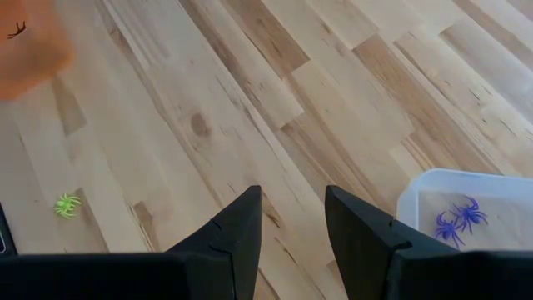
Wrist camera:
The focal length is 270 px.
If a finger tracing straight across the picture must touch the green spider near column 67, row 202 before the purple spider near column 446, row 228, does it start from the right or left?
Left
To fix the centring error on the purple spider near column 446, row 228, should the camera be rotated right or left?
Right
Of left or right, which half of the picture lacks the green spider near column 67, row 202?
Right
